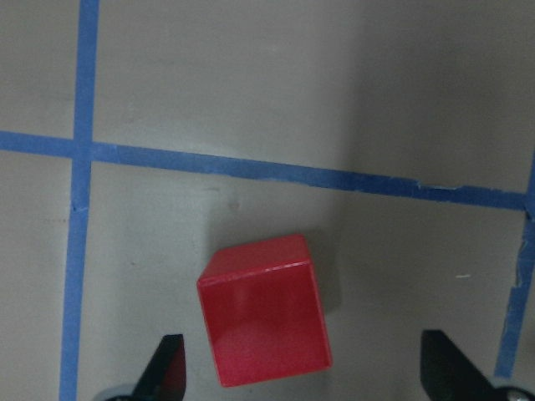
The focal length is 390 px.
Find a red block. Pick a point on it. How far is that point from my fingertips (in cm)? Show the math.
Where the fingertips would meet: pixel (299, 340), depth ≈ 16.0 cm
Red block: pixel (257, 287), depth ≈ 16.0 cm
Ahead = object depth − fingertip depth = 16.0 − 16.0 = 0.0 cm
Right of the fingertips ≈ -1.8 cm
Down from the fingertips ≈ -2.2 cm
Distance = √(ahead² + right² + down²) = √(0.0² + (-1.8)² + (-2.2)²) = 2.8 cm
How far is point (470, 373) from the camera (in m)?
0.112
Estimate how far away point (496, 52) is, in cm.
18.9
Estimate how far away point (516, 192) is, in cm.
19.8
